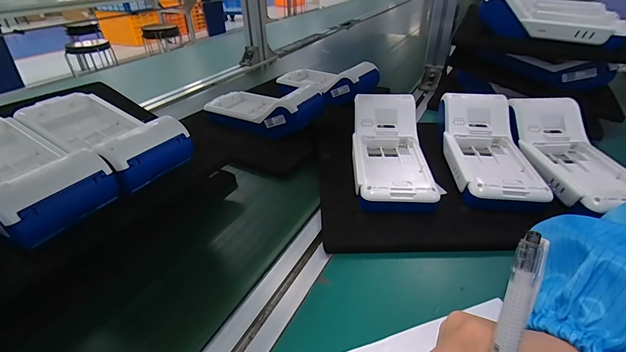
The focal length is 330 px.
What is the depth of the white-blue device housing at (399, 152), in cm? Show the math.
Edges: (398, 93), (398, 211)
True span ≈ 13.7 cm
Span in pixels = 211 − 93 = 118 px
Distance from the camera = focal length × true span ÷ span in pixels = 330 × 13.7 ÷ 118 = 38.3 cm
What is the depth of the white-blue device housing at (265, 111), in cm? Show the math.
Edges: (203, 109), (325, 99)
True span ≈ 19.3 cm
Span in pixels = √((325 − 203)² + (109 − 99)²) = 122 px
Distance from the camera = focal length × true span ÷ span in pixels = 330 × 19.3 ÷ 122 = 52.2 cm
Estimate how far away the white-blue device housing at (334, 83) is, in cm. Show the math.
Edges: (279, 89), (379, 77)
True span ≈ 18.9 cm
Span in pixels = √((379 − 279)² + (89 − 77)²) = 101 px
Distance from the camera = focal length × true span ÷ span in pixels = 330 × 18.9 ÷ 101 = 61.8 cm
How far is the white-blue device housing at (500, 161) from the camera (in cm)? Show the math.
Edges: (459, 93), (517, 211)
True span ≈ 15.2 cm
Span in pixels = √((517 − 459)² + (211 − 93)²) = 131 px
Distance from the camera = focal length × true span ÷ span in pixels = 330 × 15.2 ÷ 131 = 38.3 cm
